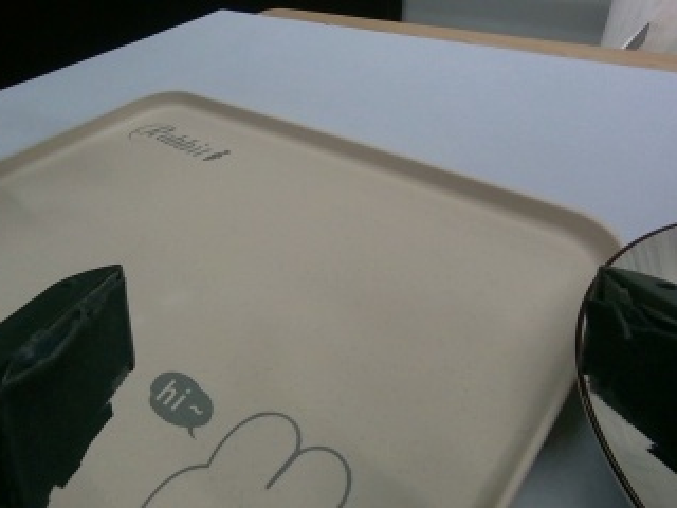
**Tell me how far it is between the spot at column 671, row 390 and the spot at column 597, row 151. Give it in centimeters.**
25.6

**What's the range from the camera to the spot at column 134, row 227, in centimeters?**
26.5

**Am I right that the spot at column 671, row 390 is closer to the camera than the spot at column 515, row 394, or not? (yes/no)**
Yes

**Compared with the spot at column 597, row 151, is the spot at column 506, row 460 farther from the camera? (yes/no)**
No

